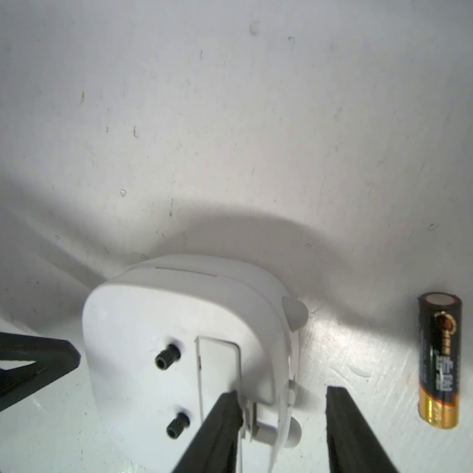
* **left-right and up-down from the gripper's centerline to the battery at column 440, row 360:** right: 2.6 inches / up: 0.3 inches
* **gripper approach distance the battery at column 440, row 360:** 0.4 inches
